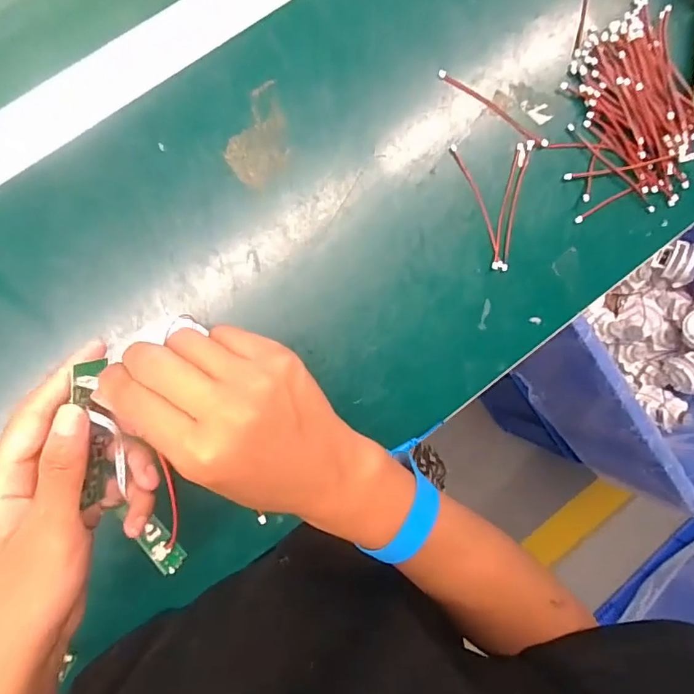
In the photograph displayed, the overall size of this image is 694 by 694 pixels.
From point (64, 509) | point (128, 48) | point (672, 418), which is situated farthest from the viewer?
point (672, 418)

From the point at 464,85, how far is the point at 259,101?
16.7 centimetres

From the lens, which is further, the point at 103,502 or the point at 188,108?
the point at 188,108

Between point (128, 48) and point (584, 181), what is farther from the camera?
point (584, 181)

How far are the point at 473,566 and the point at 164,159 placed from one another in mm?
355

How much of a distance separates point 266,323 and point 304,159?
13.2 cm

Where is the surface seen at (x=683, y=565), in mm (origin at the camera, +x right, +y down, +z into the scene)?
(762, 493, 1116)

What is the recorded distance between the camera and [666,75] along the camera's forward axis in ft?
1.38

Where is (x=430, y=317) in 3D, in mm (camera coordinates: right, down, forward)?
(69, -24, 404)

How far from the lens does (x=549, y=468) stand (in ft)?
4.11

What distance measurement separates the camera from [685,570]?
3.649ft

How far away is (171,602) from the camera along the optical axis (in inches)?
14.97

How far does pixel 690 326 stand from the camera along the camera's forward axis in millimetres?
808

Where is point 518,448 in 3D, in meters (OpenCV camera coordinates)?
(0.461, 0.274, 1.329)

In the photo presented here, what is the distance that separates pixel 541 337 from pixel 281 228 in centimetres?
23.6

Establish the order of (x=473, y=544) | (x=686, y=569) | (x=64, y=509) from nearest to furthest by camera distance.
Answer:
(x=64, y=509)
(x=473, y=544)
(x=686, y=569)

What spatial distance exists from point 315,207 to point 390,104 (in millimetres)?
104

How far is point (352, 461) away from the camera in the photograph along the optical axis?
0.26 m

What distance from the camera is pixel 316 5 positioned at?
1.248ft

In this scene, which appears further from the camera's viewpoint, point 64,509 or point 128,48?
point 128,48

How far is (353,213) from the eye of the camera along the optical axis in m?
0.39

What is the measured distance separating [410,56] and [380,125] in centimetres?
6.0

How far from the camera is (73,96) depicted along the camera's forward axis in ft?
1.17
